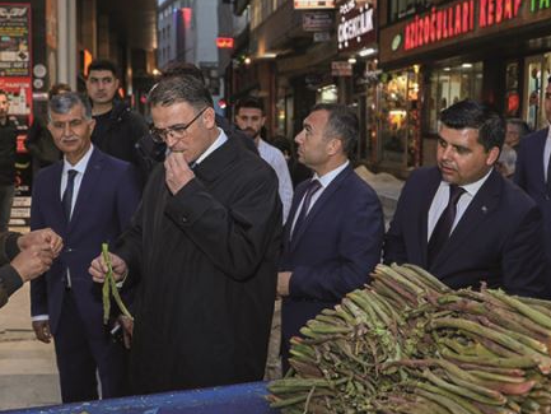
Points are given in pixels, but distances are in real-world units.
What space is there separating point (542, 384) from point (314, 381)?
2.56ft

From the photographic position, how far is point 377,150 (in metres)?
27.6

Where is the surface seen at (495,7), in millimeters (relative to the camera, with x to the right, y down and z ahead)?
(4905, -4487, 17572)

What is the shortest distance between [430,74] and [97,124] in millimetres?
18410

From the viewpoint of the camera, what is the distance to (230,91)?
65976 mm

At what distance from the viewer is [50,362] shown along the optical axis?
5918mm

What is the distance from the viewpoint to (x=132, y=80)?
2394 inches

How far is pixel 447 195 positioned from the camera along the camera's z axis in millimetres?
3880

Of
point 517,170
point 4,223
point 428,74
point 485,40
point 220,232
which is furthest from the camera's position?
point 428,74

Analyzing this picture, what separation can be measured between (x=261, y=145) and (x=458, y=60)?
15397 mm

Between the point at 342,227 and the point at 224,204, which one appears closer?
the point at 224,204

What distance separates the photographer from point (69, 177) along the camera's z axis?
4171mm

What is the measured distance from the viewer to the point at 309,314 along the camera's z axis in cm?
371

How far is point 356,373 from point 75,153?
7.92 feet

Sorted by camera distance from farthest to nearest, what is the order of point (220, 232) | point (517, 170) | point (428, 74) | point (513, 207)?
point (428, 74) → point (517, 170) → point (513, 207) → point (220, 232)

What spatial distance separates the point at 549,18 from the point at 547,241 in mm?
11191

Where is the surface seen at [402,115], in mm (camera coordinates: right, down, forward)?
(4075, -2960, 24897)

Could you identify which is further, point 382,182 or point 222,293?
point 382,182

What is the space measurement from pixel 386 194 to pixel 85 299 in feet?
53.3

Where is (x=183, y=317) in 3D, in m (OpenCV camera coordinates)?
(-0.38, 0.45, 3.03)

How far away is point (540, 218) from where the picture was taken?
3.59m

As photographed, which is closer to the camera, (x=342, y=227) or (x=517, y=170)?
(x=342, y=227)

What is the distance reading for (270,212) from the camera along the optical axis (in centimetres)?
299
